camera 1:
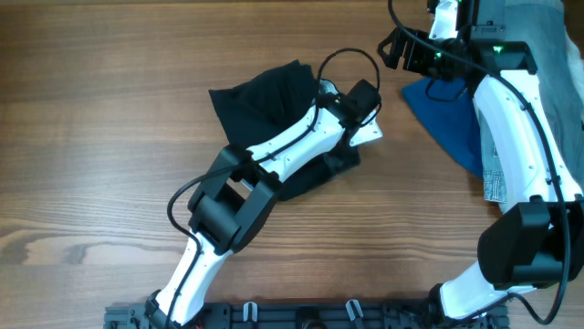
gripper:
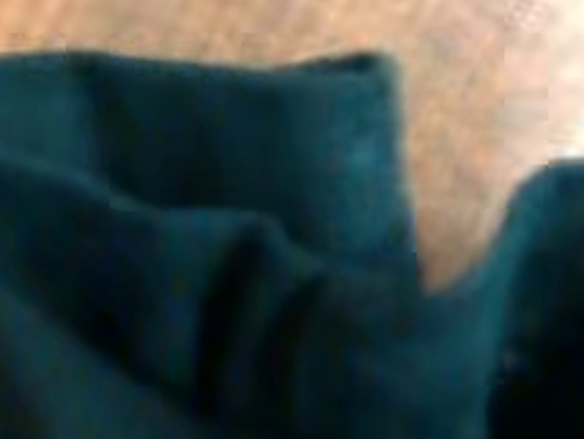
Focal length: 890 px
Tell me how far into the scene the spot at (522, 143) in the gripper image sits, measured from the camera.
Estimated at 3.4 inches.
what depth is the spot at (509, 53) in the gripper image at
3.3 inches from the camera.
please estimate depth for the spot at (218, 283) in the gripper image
3.5 inches, roughly.
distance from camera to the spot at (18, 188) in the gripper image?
The camera is 3.3 inches from the spot at (18, 188) in the gripper image.
